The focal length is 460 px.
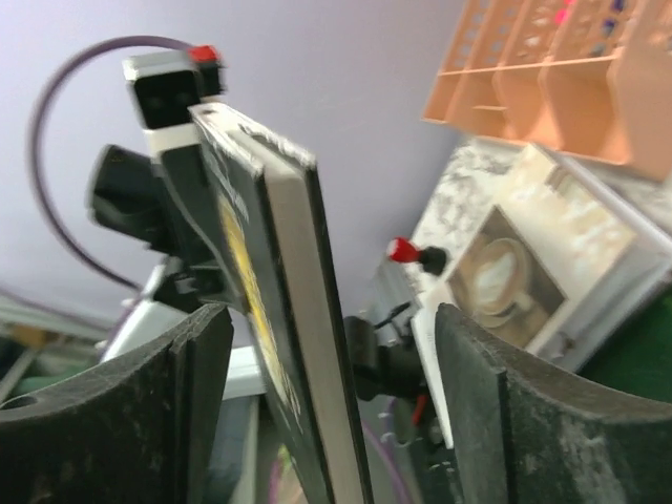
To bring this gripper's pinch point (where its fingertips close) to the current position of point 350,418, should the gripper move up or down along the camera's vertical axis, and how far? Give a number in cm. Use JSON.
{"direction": "down", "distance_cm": 3.7}

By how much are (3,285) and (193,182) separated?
0.701m

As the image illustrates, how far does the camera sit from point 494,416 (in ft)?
0.286

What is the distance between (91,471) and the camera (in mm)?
69

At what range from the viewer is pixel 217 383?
132 mm

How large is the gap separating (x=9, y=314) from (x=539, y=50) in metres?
0.892

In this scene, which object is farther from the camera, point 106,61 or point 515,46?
point 106,61

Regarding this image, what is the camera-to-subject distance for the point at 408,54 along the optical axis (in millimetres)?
687

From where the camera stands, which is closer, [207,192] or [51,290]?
[207,192]

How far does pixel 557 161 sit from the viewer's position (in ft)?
1.150

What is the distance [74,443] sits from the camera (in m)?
0.065

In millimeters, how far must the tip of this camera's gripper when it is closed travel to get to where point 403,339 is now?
537

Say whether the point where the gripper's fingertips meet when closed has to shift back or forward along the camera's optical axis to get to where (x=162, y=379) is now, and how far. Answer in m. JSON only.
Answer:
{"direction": "back", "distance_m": 0.054}

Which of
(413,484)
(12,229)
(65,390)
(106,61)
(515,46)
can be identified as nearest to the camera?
(65,390)

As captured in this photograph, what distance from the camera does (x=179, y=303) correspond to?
44.3cm

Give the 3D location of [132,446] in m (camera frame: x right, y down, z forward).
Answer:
(-0.036, 0.035, 0.082)

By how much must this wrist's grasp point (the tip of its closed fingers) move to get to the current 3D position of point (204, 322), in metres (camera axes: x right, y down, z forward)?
(-0.034, -0.001, -0.026)

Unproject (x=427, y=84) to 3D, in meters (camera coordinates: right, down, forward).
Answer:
(0.145, -0.263, 0.711)

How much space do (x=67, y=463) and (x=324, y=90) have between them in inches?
27.42

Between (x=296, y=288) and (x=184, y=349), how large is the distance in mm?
37

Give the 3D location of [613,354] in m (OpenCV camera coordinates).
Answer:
(0.187, 0.069, 0.298)

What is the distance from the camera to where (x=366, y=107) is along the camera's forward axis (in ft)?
2.358

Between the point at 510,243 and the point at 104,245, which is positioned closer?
the point at 510,243

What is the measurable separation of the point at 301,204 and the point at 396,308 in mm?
613

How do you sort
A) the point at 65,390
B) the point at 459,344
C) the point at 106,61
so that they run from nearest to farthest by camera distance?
the point at 65,390, the point at 459,344, the point at 106,61

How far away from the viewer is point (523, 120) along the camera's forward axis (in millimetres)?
474

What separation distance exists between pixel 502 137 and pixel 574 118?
0.156 m
